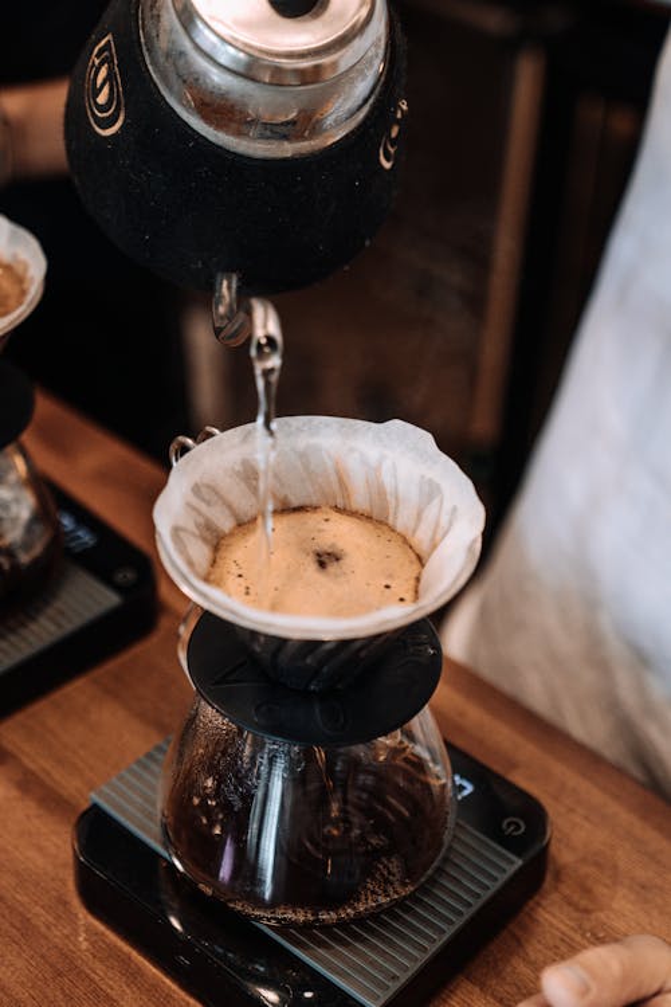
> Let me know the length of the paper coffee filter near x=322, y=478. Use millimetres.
approx. 124 mm
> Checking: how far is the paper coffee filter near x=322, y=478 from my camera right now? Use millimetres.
approx. 742 mm
